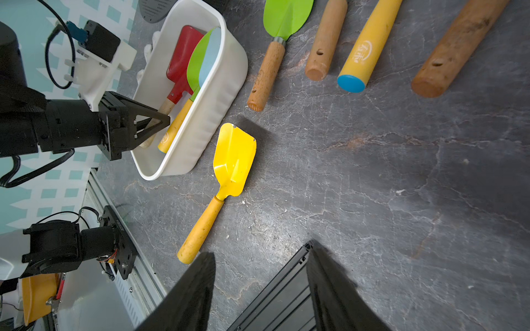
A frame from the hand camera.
To center the white storage box at (x=192, y=13) on the tool axis, the gripper moves 4.2 inches to the left and 5.8 inches up.
To center the red shovel at (x=190, y=36) on the tool axis, the gripper moves 4.5 inches to the left and 4.7 inches up.
Along the gripper's pointing direction, the red shovel at (x=190, y=36) lies ahead of the fingertips by 11.1 inches.
With respect to the fingers, the yellow shovel at (x=236, y=143) is located on the left.
Only counting the approach direction, the yellow shovel at (x=236, y=143) is forward of the fingertip plane by 6.8 inches.
